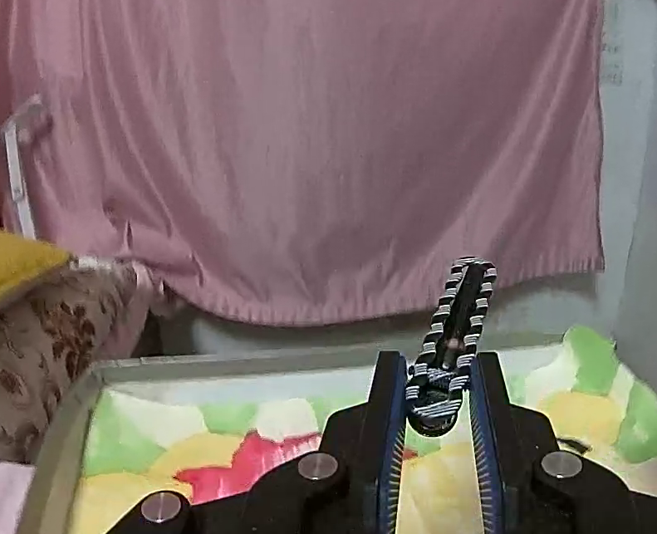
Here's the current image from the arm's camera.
how far between point (80, 451) and point (578, 79)
Measure in mm. A rough figure will do. -> roughly 1353 millimetres
Please tell me the depth of point (278, 186) as seen from the camera. Measure in mm. A rough figure will do. -> roughly 1259 millimetres
Find which of point (578, 79) and point (607, 402) lies farther from the camera. -> point (578, 79)
Give me the range from the camera to point (80, 451). Measure in mm. A rough figure will do. -> roughly 264 millimetres
Given point (285, 294) and point (483, 288), return the one farther from the camera. -> point (285, 294)
What's the as-the-crow-flies distance from point (484, 387) to point (285, 294) in mm? A rough figure will do. -> roughly 1261 millimetres
Need depth of point (484, 387) from the camera. Measure in mm. A rough figure will do. -> roughly 99 millimetres
